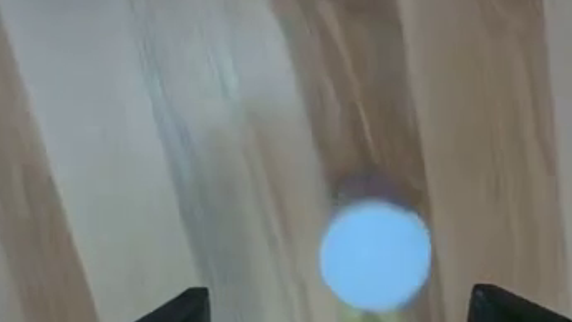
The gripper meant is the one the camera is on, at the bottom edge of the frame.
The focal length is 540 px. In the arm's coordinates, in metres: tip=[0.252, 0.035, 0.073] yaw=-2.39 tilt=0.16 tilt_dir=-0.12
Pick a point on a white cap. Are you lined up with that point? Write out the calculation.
White cap: at (375, 254)
Spot straight below the gripper: (341, 282)
Error right in the image ~ 0.008 m
Error up in the image ~ 0.007 m
Image right, in the arm's axes = (cos(yaw), sin(yaw)) = (cos(-2.39), sin(-2.39)) = (-0.731, -0.683)
Image up, in the arm's axes = (-sin(yaw), cos(yaw)) = (0.683, -0.731)
Move = error right * image right + error up * image up = 0.008 * (-0.731, -0.683) + 0.007 * (0.683, -0.731) = (-0.001, -0.011) m
Target = tip + move = (0.252, 0.035) + (-0.001, -0.011) = (0.251, 0.024) m
Distance to move = sqrt((-0.001)**2 + (-0.011)**2) = 0.011 m
Lined up (within 0.02 m)? 0.011 < 0.02, so yes
